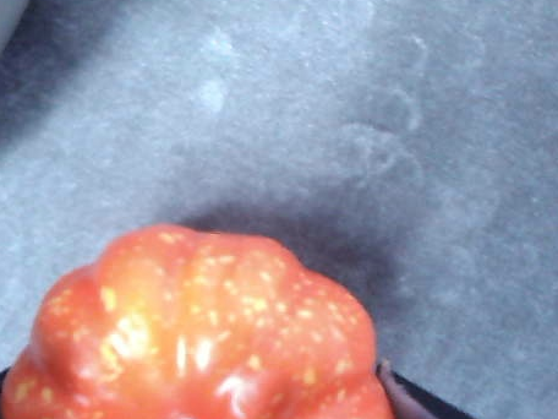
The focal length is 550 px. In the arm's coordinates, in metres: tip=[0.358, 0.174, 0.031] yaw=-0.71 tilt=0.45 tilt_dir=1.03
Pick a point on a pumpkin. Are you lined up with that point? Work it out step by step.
Pumpkin: pixel (197, 391)
Spot straight below the gripper: (200, 380)
Error right in the image ~ 0.002 m
Error up in the image ~ 0.002 m
Image right, in the arm's axes = (cos(yaw), sin(yaw)) = (cos(-0.71), sin(-0.71)) = (0.758, -0.652)
Image up, in the arm's axes = (-sin(yaw), cos(yaw)) = (0.652, 0.758)
Move = error right * image right + error up * image up = 0.002 * (0.758, -0.652) + 0.002 * (0.652, 0.758) = (0.003, 0.000) m
New position = tip + move = (0.358, 0.174) + (0.003, 0.000) = (0.361, 0.174) m
Distance to move = sqrt(0.003**2 + 0.000**2) = 0.003 m
Lined up (within 0.02 m)? 0.003 < 0.02, so yes
